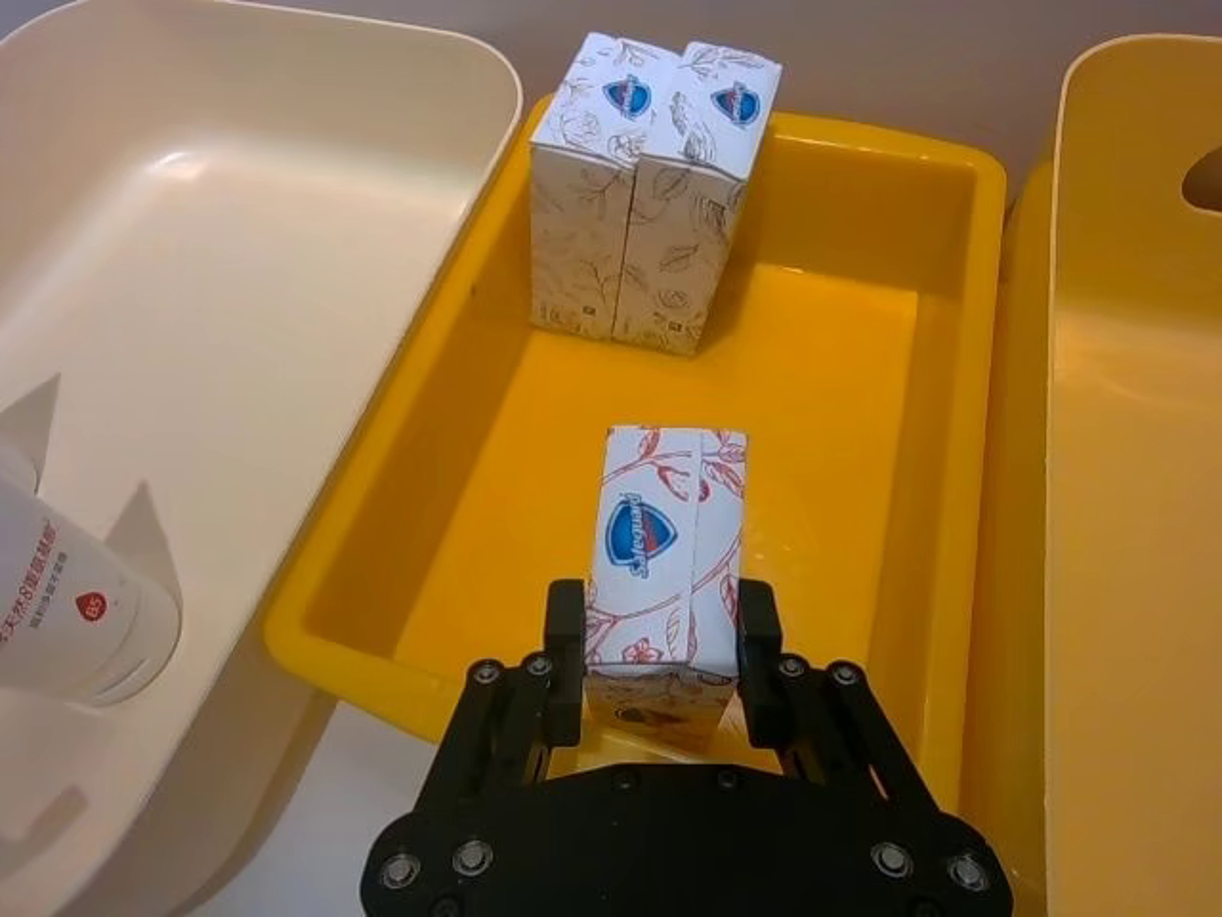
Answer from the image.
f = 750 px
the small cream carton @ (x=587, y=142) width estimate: 33 millimetres
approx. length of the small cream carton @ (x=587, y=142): 110 millimetres
